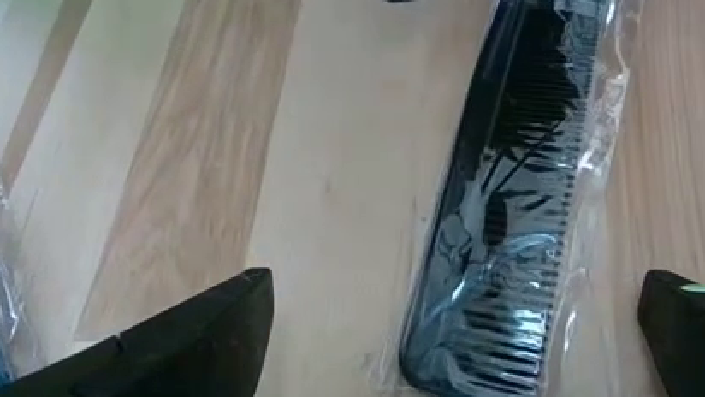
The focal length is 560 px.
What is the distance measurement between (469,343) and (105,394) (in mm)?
74

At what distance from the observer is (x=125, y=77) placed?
19.3 cm

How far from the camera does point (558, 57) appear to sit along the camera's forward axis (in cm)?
13.8

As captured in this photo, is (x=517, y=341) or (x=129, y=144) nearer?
(x=517, y=341)

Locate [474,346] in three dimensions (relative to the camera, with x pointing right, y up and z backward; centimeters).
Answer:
(2.6, -3.1, -11.4)

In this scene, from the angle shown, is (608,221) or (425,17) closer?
(608,221)

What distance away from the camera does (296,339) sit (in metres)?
0.130

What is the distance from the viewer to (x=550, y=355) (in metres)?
0.109

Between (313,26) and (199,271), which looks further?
(313,26)

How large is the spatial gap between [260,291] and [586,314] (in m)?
0.065

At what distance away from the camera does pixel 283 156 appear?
0.509ft

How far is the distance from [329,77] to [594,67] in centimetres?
7.3

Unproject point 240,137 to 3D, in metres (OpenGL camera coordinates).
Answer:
(-0.032, 0.017, -0.164)

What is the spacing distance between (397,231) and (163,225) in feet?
0.224

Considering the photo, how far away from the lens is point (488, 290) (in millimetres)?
118

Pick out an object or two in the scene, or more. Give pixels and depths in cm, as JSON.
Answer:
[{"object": "comb", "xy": [519, 168], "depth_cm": 12.8}]

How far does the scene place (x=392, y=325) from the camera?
0.404ft

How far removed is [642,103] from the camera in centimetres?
12.5
